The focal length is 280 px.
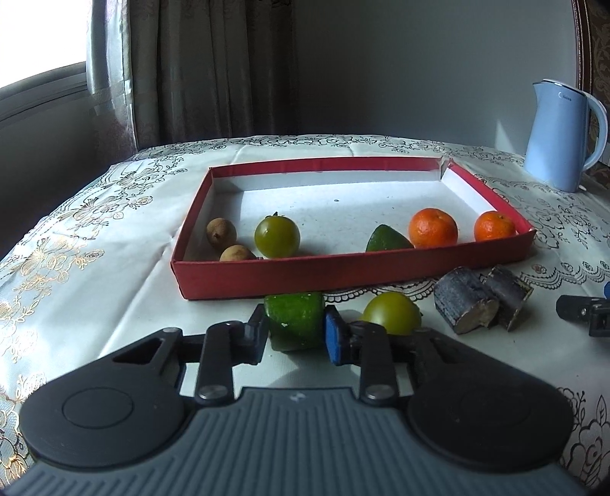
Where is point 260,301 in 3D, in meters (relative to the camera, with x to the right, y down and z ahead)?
(-0.025, 0.040, 0.188)

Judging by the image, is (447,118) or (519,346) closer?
(519,346)

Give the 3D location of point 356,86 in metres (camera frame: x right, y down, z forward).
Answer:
(0.256, -0.672, 1.080)

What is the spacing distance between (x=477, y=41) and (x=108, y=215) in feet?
4.257

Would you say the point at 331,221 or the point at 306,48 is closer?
the point at 331,221

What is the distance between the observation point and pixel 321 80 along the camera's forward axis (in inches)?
44.50

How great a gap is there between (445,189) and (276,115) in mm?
1004

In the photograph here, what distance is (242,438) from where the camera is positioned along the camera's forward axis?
0.046 meters

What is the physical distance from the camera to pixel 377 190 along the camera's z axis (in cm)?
33.0

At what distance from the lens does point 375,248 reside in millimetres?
198

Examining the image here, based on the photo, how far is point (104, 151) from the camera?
0.618 metres

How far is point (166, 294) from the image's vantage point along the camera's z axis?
194 millimetres

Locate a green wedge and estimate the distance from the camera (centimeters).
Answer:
(387, 239), 19.8 centimeters

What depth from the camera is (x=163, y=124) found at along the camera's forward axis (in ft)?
2.153

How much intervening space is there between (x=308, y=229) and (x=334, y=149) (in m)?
0.278

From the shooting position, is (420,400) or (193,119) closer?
(420,400)

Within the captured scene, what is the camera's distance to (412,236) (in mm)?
225

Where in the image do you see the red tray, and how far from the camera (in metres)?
(343,276), 0.185 metres

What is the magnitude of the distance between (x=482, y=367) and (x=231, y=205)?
0.929ft

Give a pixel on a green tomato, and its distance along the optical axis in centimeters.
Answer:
(276, 236), 20.6 centimeters

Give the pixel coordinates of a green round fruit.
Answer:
(390, 313)
